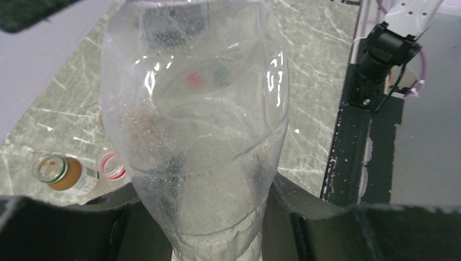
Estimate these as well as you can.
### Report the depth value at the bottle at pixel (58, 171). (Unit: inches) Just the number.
13

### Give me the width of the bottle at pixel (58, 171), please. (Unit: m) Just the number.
0.05

